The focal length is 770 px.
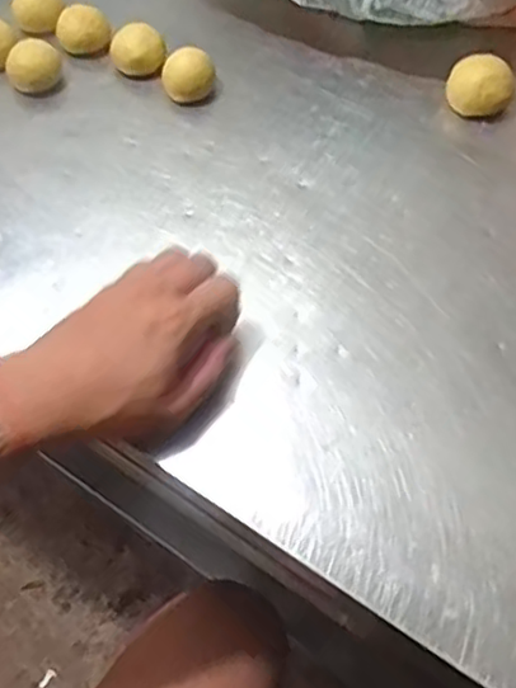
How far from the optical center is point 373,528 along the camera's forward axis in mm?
441

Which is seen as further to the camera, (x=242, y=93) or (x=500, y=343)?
(x=242, y=93)

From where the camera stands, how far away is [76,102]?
2.047 ft

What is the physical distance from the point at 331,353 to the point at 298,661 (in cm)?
75.2

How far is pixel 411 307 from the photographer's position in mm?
520

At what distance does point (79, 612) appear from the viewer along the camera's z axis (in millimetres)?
1132

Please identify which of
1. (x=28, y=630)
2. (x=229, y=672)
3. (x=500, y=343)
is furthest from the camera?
(x=28, y=630)

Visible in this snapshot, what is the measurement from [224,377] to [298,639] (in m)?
0.738

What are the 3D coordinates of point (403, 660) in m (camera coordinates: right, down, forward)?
(0.195, 0.427, 1.059)

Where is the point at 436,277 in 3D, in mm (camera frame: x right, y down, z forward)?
(122, -46, 532)

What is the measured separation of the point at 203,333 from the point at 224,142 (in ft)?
0.694

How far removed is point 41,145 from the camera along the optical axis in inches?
23.30

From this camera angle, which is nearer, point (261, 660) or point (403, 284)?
point (403, 284)

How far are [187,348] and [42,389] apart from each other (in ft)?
0.276

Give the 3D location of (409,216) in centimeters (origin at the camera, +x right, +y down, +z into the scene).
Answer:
(10.9, -9.2, 55.9)

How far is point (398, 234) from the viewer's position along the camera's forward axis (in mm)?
550

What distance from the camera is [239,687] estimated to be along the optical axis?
0.593 metres

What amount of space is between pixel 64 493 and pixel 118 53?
0.773 metres

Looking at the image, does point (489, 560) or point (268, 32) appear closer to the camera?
point (489, 560)

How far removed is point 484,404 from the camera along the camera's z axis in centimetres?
48.5

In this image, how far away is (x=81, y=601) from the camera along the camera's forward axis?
114.5cm

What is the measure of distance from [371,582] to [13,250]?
0.325 meters

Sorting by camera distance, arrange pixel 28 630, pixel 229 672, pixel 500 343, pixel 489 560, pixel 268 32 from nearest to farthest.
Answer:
pixel 489 560, pixel 500 343, pixel 229 672, pixel 268 32, pixel 28 630
